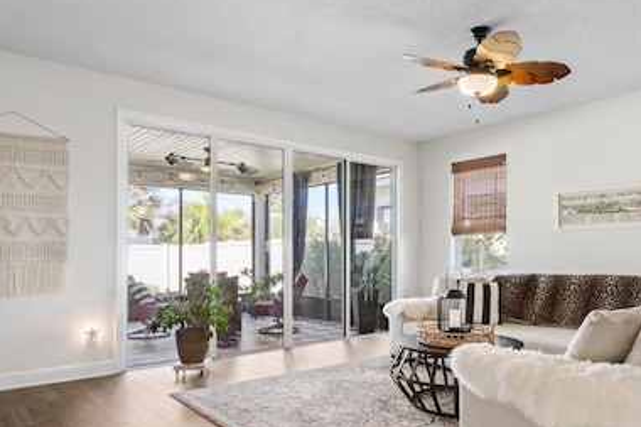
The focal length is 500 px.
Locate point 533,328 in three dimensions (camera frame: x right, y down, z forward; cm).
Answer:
(188, 101, 418)

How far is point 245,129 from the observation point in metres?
5.43

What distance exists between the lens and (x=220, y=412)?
3251mm

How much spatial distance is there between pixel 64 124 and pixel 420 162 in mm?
4298

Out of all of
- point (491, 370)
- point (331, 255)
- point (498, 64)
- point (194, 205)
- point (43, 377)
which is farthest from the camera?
point (331, 255)

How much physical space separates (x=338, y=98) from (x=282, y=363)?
2.65 metres

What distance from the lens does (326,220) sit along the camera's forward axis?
6.10 meters

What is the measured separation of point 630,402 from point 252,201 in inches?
171

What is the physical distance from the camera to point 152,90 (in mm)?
4887

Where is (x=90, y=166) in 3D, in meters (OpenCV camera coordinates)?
(-1.93, -0.37, 4.51)

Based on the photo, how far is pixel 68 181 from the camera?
4.38 meters

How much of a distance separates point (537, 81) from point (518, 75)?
0.16 m

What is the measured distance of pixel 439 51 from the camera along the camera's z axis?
12.8 ft

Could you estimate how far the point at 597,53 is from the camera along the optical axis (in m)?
3.83

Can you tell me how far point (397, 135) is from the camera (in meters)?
6.60

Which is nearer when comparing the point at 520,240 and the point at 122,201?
the point at 122,201

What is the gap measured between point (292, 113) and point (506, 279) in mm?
2908

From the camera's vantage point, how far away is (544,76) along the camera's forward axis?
3321 millimetres

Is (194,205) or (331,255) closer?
(194,205)

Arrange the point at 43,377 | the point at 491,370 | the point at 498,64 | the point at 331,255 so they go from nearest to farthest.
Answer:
the point at 491,370, the point at 498,64, the point at 43,377, the point at 331,255

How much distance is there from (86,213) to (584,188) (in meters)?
4.67

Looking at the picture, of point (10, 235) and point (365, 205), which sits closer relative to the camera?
point (10, 235)

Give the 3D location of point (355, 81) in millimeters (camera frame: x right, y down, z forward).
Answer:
(329, -1155, 4639)
